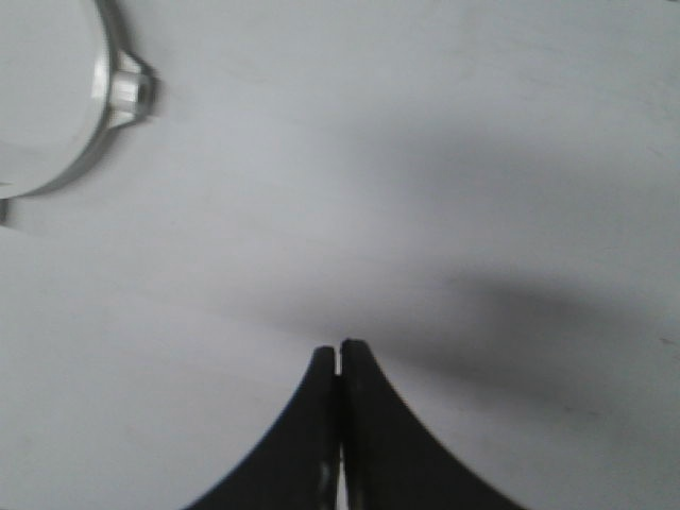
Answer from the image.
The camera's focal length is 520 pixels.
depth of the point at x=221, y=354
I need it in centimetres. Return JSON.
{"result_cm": 26.7}

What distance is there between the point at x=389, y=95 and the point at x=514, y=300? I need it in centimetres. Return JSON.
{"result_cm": 11.5}

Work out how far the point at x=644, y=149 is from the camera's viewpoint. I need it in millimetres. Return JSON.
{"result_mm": 239}

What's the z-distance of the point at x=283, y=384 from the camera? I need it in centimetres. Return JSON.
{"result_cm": 26.8}

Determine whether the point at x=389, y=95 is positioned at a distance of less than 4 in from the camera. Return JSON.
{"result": false}

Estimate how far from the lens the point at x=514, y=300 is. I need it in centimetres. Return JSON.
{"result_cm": 25.4}

